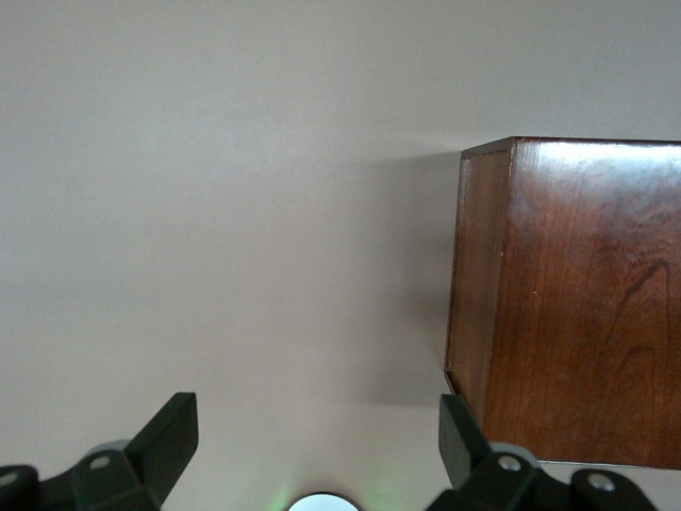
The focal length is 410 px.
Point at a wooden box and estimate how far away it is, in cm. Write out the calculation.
Position in the image: (564, 338)
Edges: (563, 139), (563, 460)
Size in pixels = 460 - 139 = 321 px
Physical size: about 33.9 cm
Depth = focal length * physical size / size in pixels = 410 * 33.9 / 321 = 43.3 cm
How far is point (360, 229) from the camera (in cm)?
62.5
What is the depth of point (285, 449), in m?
0.70
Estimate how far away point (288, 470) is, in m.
0.71
